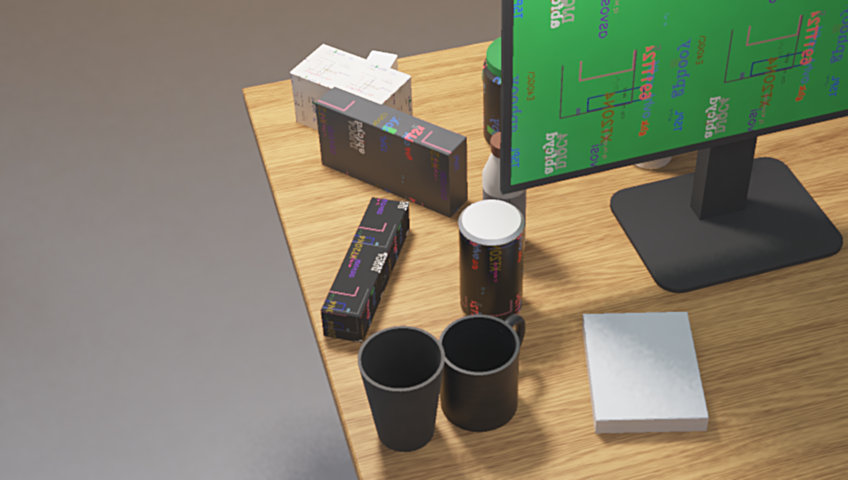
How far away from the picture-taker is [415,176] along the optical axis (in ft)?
4.915

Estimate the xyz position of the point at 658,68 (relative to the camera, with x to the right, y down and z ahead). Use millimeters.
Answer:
(229, -167, 1297)

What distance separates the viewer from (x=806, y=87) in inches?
54.13

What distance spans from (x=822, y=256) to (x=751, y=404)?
0.227 m

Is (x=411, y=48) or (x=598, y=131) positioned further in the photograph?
(x=411, y=48)

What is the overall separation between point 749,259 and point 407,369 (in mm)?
410

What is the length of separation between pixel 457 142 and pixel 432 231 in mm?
107

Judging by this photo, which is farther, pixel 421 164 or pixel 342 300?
pixel 421 164

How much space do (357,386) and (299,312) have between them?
3.987 ft

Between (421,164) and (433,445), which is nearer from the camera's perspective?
(433,445)

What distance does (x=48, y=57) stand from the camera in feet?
10.419

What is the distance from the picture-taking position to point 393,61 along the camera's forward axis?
5.501 ft

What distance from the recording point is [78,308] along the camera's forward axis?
2561 mm

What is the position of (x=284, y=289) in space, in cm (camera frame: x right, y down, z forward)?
(-27.1, 9.6, 258.1)

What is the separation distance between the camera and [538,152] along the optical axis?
1324 millimetres

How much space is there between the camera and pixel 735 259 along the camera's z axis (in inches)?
56.35

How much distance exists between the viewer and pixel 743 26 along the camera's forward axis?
1294 mm
